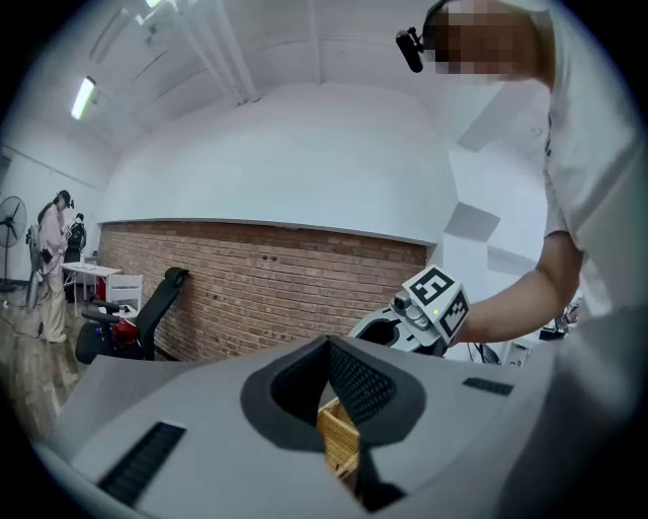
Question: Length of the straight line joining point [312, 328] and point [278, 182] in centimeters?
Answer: It's about 99.9 centimeters.

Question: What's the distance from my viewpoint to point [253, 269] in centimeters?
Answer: About 101.5 centimeters from the camera.

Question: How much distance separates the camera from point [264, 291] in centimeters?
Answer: Approximately 99.6 centimeters.

